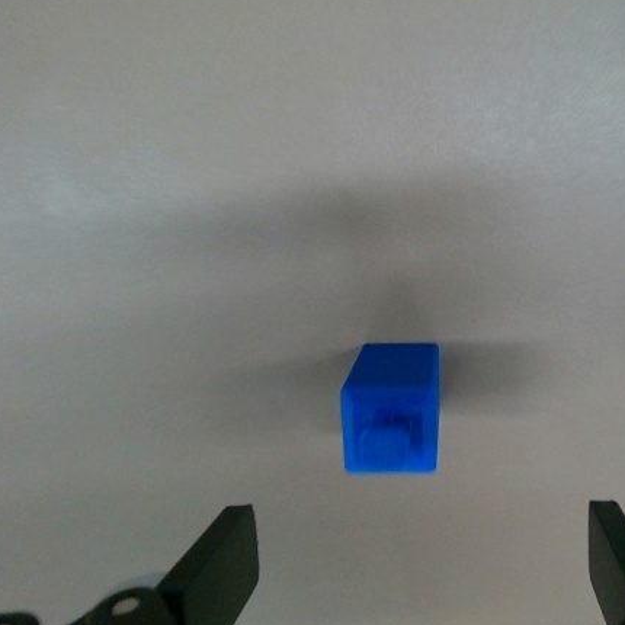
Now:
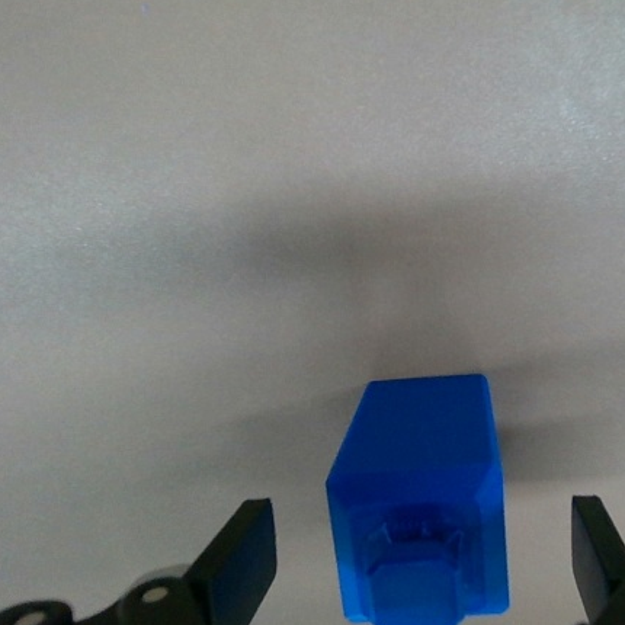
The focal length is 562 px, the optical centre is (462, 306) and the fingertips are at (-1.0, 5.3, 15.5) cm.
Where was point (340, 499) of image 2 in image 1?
[348, 397]
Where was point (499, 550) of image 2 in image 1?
[433, 435]
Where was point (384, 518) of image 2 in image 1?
[371, 411]
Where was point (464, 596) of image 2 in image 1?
[411, 455]
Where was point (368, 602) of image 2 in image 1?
[359, 451]
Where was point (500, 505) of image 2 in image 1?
[435, 410]
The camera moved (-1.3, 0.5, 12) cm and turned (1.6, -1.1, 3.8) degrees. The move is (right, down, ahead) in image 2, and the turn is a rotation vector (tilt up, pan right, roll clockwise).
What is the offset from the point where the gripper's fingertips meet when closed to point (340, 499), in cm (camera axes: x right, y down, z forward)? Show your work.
Same point in image 1: (348, 397)
Lens distortion: small
With the camera's turn undone = (348, 397) rotated by (-1.6, 1.1, -3.8) degrees = (365, 420)
Shift in y = 420 − 499 = -79 px
Pixels from centre = 420 − 306 = 114 px
Depth = (focal length × move down − pixels from centre × move ahead) ÷ shift = (562 × 0.5 − 114 × 12) ÷ (-79) = (281 − 1368) ÷ (-79) = -1087 ÷ (-79) = 13.8 cm
Right of the camera = (x − centre x) × depth ÷ focal length = (340 − 462) × 13.8 ÷ 562 = -3.0 cm
Down from the camera = (y − centre y) × depth ÷ focal length = (499 − 306) × 13.8 ÷ 562 = 4.7 cm
Offset = (right, down, depth) − fingertips = (-3.0, 4.7, 13.8) − (-1.0, 5.3, 15.5) = (-2.0, -0.6, -1.7) cm
Between the fingers? maybe
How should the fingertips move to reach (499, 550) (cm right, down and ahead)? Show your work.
Same point in image 1: (433, 435)
Lens distortion: small
With the camera's turn undone = (433, 435) rotated by (-1.6, 1.1, -3.8) degrees = (453, 453)
Shift in y = 453 − 550 = -97 px
Pixels from centre = 453 − 306 = 147 px
Depth = (focal length × move down − pixels from centre × move ahead) ÷ shift = (562 × 0.5 − 147 × 12) ÷ (-97) = (281 − 1764) ÷ (-97) = -1483 ÷ (-97) = 15.3 cm
Right of the camera = (x − centre x) × depth ÷ focal length = (499 − 462) × 15.3 ÷ 562 = 1.0 cm
Down from the camera = (y − centre y) × depth ÷ focal length = (550 − 306) × 15.3 ÷ 562 = 6.6 cm
Offset = (right, down, depth) − fingertips = (1.0, 6.6, 15.3) − (-1.0, 5.3, 15.5) = (2.0, 1.3, -0.2) cm
Between the fingers? maybe
